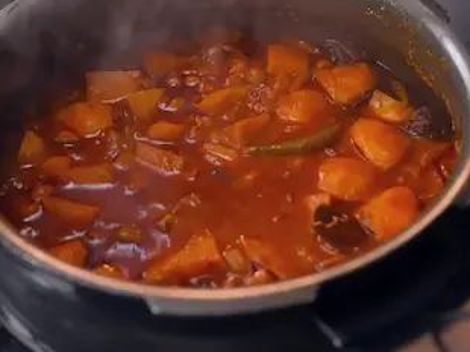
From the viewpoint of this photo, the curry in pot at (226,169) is sixty-one centimetres away.
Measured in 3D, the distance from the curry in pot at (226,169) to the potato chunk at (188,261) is seven centimetres.
